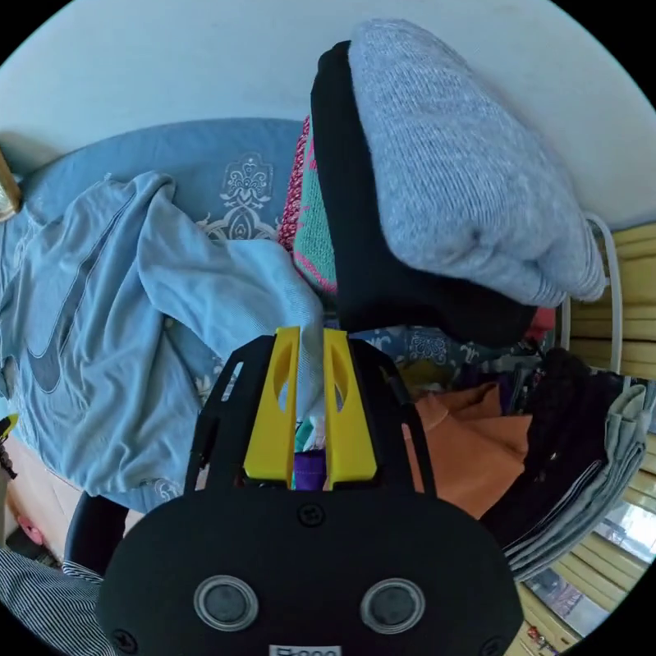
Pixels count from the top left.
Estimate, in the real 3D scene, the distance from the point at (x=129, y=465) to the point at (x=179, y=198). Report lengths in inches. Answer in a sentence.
The point at (x=129, y=465) and the point at (x=179, y=198) are 27.0 in apart.
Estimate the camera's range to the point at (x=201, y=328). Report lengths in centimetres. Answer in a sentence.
The z-distance from the camera to the point at (x=201, y=328) is 40.4 cm.
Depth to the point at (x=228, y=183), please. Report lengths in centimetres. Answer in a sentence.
Looking through the camera, the point at (x=228, y=183) is about 45.5 cm away.
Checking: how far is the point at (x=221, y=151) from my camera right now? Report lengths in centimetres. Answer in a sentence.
The point at (x=221, y=151) sits 44.7 cm from the camera.
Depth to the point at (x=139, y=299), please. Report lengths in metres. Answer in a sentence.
The point at (x=139, y=299) has a depth from the camera of 0.418 m.
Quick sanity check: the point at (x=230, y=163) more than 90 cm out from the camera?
Nope.
